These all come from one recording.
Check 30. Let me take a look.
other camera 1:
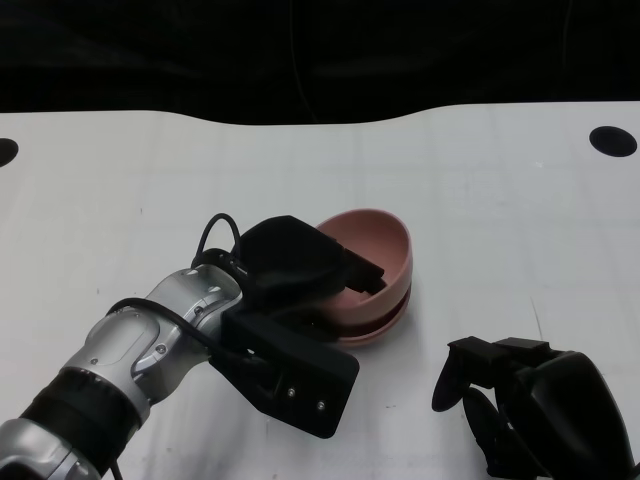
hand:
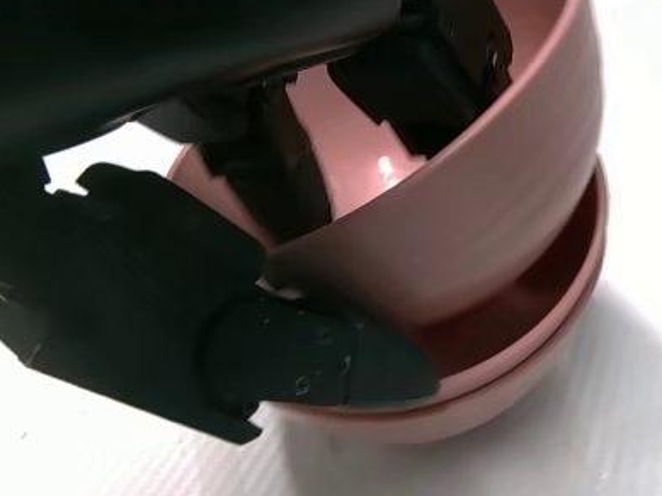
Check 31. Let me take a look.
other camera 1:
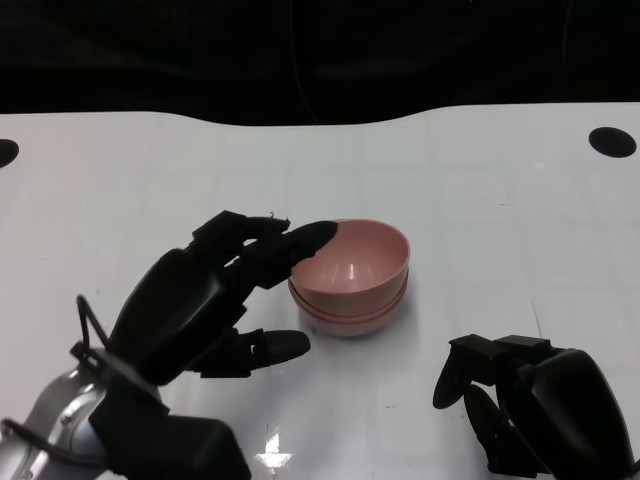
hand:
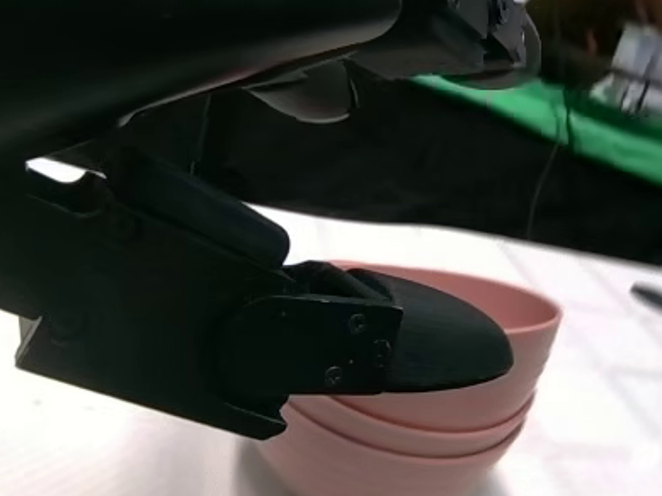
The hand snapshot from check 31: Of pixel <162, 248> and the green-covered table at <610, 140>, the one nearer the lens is pixel <162, 248>.
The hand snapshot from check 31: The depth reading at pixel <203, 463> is 11.3 inches.
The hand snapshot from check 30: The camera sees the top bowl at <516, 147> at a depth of 4.5 inches.
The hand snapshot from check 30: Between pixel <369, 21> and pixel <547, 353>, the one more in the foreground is pixel <369, 21>.
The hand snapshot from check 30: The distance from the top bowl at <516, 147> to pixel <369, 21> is 1.7 inches.
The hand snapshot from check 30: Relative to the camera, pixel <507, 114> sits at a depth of 4.3 inches.
